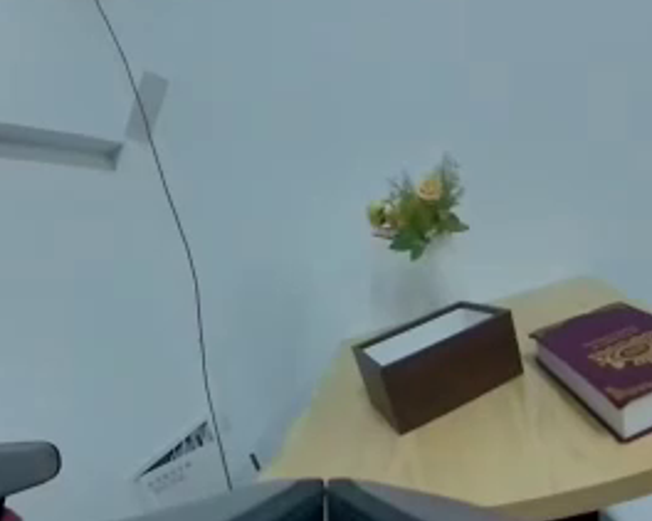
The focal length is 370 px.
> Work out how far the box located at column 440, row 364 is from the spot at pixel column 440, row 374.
0.013 m.
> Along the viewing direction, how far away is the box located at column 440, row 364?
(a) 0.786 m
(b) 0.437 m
b
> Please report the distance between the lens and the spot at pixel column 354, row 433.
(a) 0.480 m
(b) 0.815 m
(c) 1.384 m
a
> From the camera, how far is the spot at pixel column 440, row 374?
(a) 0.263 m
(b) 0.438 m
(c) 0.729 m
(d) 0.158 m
b
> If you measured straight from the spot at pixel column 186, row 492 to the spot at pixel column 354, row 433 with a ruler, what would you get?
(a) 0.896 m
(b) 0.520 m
b
